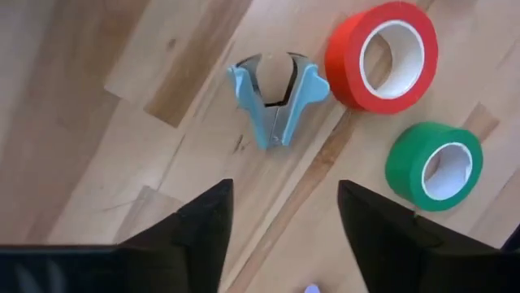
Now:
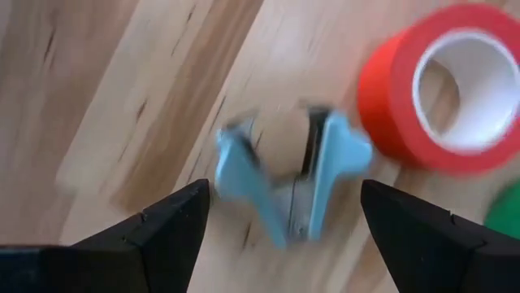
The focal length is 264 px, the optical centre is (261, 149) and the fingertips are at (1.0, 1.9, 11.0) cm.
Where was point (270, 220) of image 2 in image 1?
[259, 130]
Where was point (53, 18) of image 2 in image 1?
out of view
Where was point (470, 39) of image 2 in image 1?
[402, 26]
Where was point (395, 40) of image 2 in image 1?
[355, 19]
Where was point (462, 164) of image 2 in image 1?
[385, 109]
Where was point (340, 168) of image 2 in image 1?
[308, 100]
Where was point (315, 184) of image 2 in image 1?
[291, 108]
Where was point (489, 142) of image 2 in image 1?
[402, 95]
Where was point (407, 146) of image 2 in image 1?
[352, 93]
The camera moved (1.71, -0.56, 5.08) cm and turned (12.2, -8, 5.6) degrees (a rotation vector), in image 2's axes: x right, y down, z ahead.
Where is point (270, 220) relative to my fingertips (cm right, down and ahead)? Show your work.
In image 1: (259, 130)
Lens distortion: small
Corrected for the turn = (259, 130) rotated by (-12.2, 8, -5.6) degrees = (297, 185)
Shift in y = 185 - 220 = -35 px
Pixels from centre = 185 - 149 = 36 px
Depth = (focal length * move down - pixels from centre * move ahead) / shift = (264 * (-0.56) - 36 * 5.08) / (-35) = (-147.84 - 182.88) / (-35) = -330.72 / (-35) = 9.4 cm
Right of the camera = (x - centre x) * depth / focal length = (270 - 261) * 9.4 / 264 = 0.3 cm
Down from the camera = (y - centre y) * depth / focal length = (220 - 149) * 9.4 / 264 = 2.5 cm
From the fingertips = (right, down, depth) - fingertips = (0.3, 2.5, 9.4) - (1.0, 1.9, 11.0) = (-0.7, 0.6, -1.6) cm
Between the fingers? yes
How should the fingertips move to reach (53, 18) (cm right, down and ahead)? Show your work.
In image 1: out of view, so can't triangulate
Depth ~ 10.1 cm
Right of the camera ~ -8.1 cm
Down from the camera ~ -5.1 cm
From the fingertips = (right, down, depth) - fingertips = (-8.1, -5.1, 10.1) - (1.0, 1.9, 11.0) = (-9.1, -7.0, -0.9) cm
Between the fingers? no
